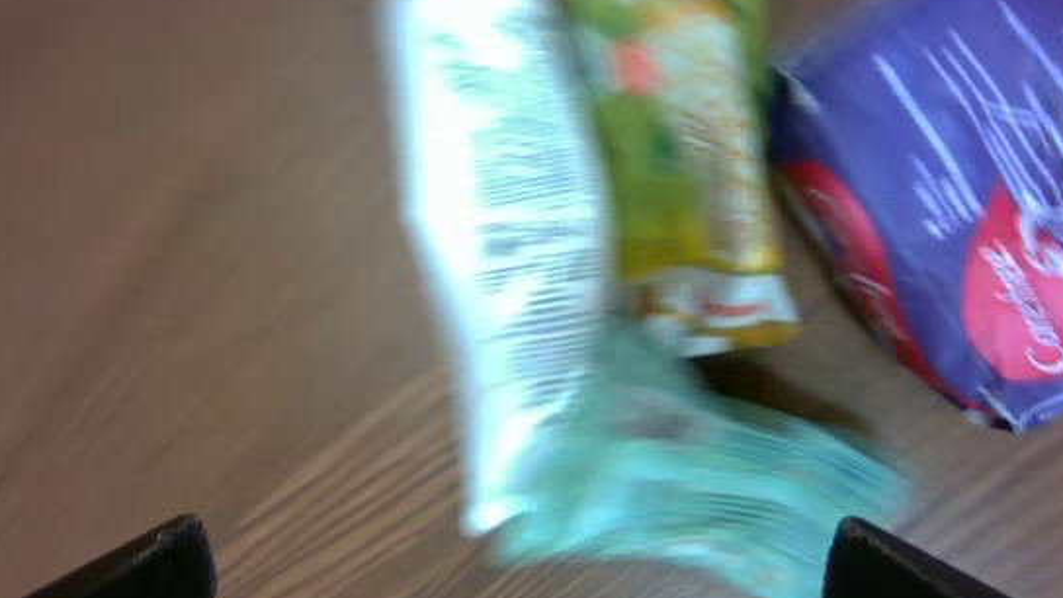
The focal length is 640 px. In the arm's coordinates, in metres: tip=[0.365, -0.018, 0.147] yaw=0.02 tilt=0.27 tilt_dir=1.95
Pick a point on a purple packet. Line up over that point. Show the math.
Purple packet: at (962, 120)
Where the gripper would land: (552, 357)
Error right in the image: about 0.111 m
Error up in the image: about 0.075 m
Image right, in the arm's axes = (cos(yaw), sin(yaw)) = (cos(0.02), sin(0.02)) = (1.000, 0.020)
Image up, in the arm's axes = (-sin(yaw), cos(yaw)) = (-0.020, 1.000)
Move = error right * image right + error up * image up = 0.111 * (1.000, 0.020) + 0.075 * (-0.020, 1.000) = (0.110, 0.077) m
Target = tip + move = (0.365, -0.018) + (0.110, 0.077) = (0.475, 0.059) m
Length of the move = sqrt(0.110^2 + 0.077^2) = 0.134 m
Lined up before the move (within 0.02 m)? 0.134 >= 0.02, so no
